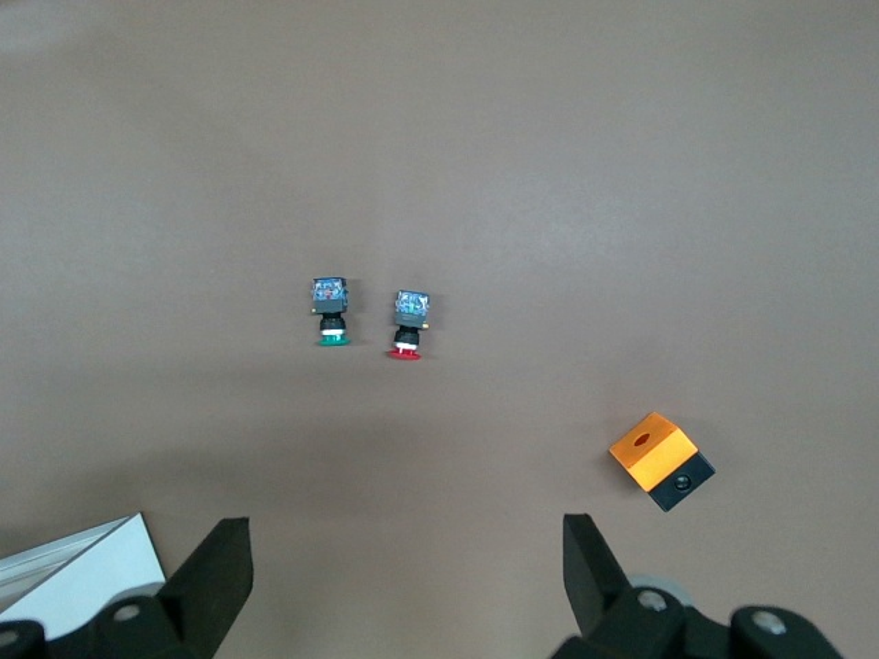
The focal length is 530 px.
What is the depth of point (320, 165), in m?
0.619
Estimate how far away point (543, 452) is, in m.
0.644
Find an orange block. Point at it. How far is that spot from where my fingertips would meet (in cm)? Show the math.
Where the fingertips would meet: pixel (407, 525), depth ≈ 16.4 cm
Orange block: pixel (654, 446), depth ≈ 56.5 cm
Ahead = object depth - fingertip depth = 56.5 - 16.4 = 40.1 cm
Right of the fingertips ≈ 23.7 cm
Down from the fingertips ≈ 6.3 cm
Total distance = sqrt(ahead^2 + right^2 + down^2) = sqrt(40.1^2 + 23.7^2 + 6.3^2) = 47.0 cm
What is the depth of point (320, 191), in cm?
62.2
